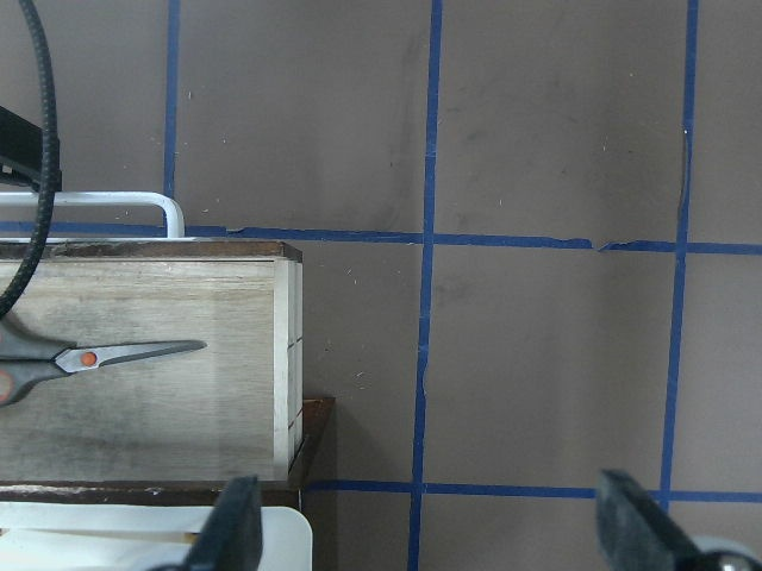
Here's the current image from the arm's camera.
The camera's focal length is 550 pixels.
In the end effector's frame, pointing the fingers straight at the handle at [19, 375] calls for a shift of 0.264 m left and 0.026 m down.
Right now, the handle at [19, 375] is 0.341 m from the gripper tips.
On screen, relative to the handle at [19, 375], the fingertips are lower.
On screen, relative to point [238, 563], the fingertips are higher.
